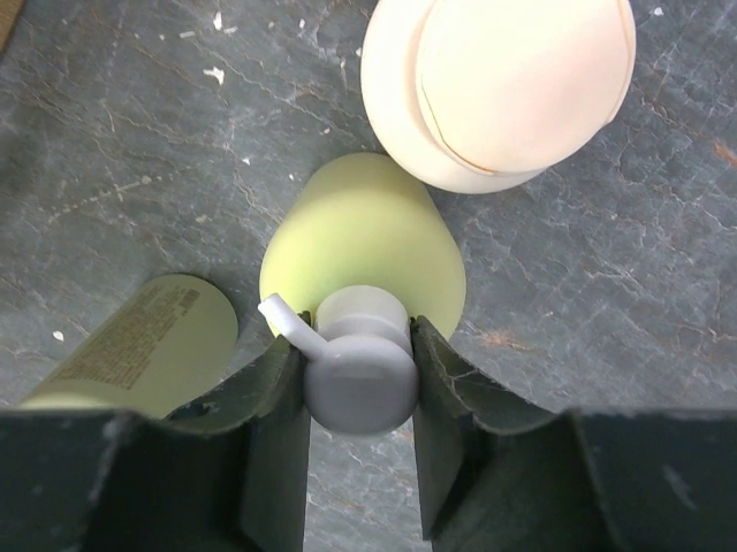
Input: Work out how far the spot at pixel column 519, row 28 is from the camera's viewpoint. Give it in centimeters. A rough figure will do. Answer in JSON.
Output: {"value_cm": 9}
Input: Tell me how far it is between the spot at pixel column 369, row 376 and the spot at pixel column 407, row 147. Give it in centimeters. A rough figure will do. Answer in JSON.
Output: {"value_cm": 7}
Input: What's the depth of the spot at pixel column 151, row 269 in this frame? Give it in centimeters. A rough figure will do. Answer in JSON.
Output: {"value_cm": 28}
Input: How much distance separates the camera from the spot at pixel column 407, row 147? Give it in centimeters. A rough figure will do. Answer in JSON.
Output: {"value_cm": 13}
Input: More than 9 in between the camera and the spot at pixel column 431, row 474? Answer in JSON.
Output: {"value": false}
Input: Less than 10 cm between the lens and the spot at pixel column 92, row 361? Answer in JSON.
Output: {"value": false}
